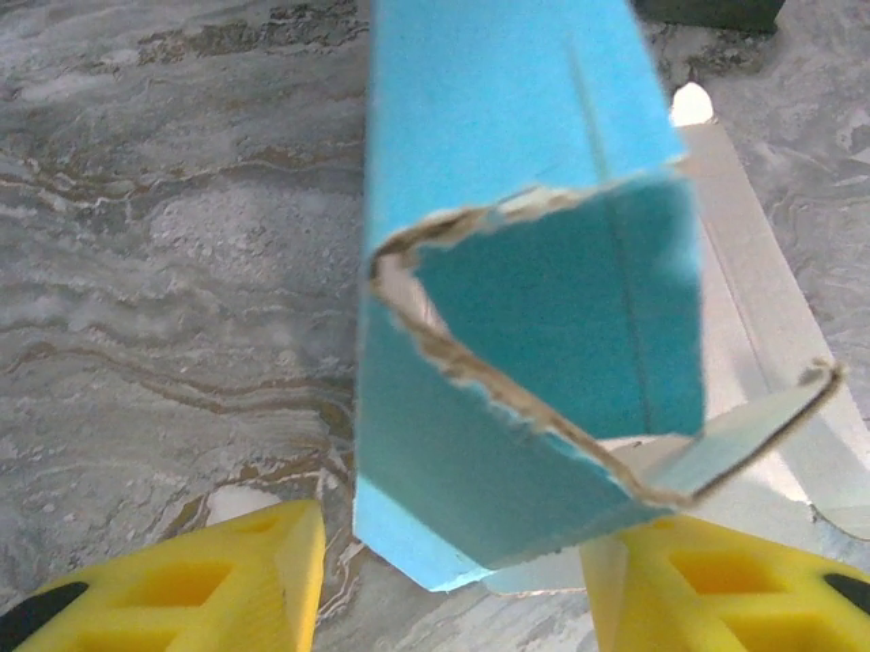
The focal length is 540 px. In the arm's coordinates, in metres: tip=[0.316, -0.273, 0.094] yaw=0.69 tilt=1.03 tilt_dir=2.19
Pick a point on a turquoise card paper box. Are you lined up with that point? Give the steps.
Turquoise card paper box: pixel (530, 309)
Going straight down, the gripper lands at: (449, 527)
Gap right in the picture ≈ 0.001 m
Gap up in the picture ≈ 0.008 m
Picture right, in the arm's axes = (cos(yaw), sin(yaw)) = (cos(0.69), sin(0.69)) = (0.771, 0.637)
Picture up, in the arm's axes = (-sin(yaw), cos(yaw)) = (-0.637, 0.771)
Move = gap right × picture right + gap up × picture up = 0.001 × (0.771, 0.637) + 0.008 × (-0.637, 0.771) = (-0.004, 0.007) m
New position = tip + move = (0.316, -0.273) + (-0.004, 0.007) = (0.312, -0.266) m
Length of the move = √((-0.004)² + 0.007²) = 0.008 m
Lined up (within 0.02 m)? 0.008 < 0.02, so yes
